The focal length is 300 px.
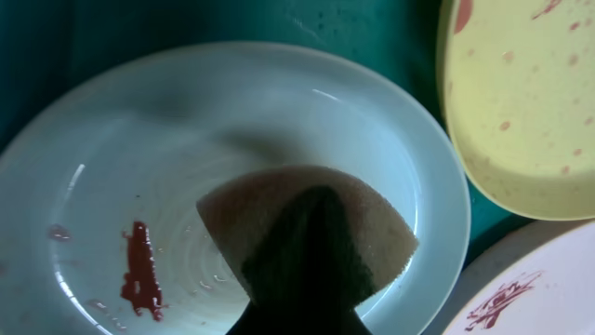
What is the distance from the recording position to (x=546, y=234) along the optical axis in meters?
0.158

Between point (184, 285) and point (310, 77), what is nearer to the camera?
point (310, 77)

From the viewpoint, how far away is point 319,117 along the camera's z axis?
11.8cm

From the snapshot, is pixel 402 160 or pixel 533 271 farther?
pixel 533 271

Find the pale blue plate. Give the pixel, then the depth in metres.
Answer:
[232, 111], 0.111 metres

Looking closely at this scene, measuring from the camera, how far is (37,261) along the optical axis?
0.121 metres

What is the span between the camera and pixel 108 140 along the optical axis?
107 millimetres

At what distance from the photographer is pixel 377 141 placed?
0.414ft

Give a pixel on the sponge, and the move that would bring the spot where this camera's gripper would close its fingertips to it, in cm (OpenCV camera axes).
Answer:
[307,228], offset (0.3, -2.0, -2.4)

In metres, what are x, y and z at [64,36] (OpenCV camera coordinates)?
(-0.072, -0.040, 0.092)

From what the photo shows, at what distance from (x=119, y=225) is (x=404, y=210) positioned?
0.406ft

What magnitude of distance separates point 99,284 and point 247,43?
0.393 feet

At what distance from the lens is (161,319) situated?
5.73 inches

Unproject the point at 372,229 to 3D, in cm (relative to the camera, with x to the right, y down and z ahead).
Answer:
(1.9, 1.5, 7.7)

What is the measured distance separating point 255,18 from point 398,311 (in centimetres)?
15.7

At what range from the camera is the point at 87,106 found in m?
0.099

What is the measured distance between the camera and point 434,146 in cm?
11.7

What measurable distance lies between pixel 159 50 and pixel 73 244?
8.5 cm

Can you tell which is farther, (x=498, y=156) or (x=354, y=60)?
(x=498, y=156)
